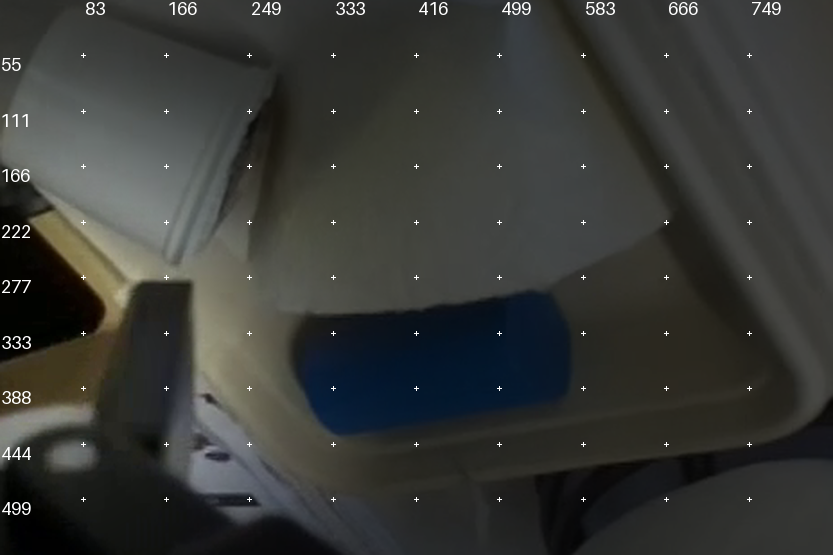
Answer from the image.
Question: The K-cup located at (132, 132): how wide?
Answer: ~40mm

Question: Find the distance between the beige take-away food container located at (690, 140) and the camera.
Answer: ~234mm

